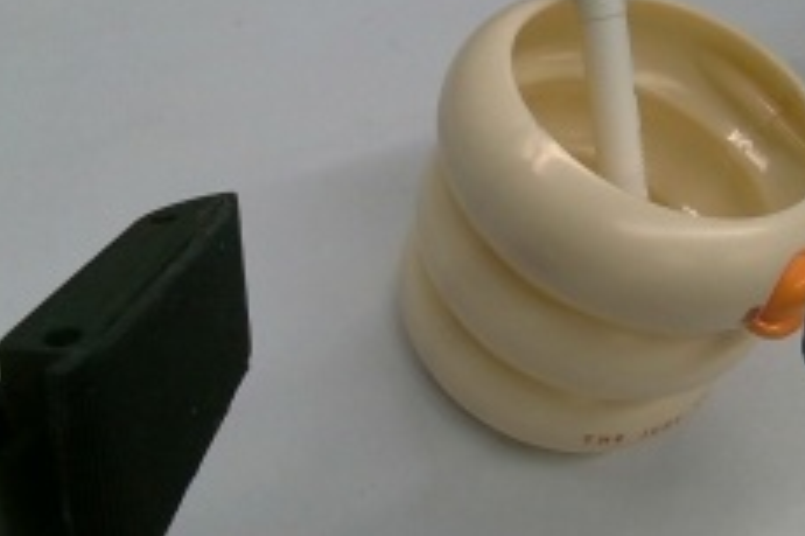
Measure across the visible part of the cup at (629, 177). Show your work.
Physical size: about 12.6 cm
Edges: (532, 444), (689, 13)
Apparent size = sqrt((689 - 532)^2 + (444 - 13)^2) = 459 px
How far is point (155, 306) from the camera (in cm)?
7.7
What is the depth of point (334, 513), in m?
0.20
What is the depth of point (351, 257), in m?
0.25
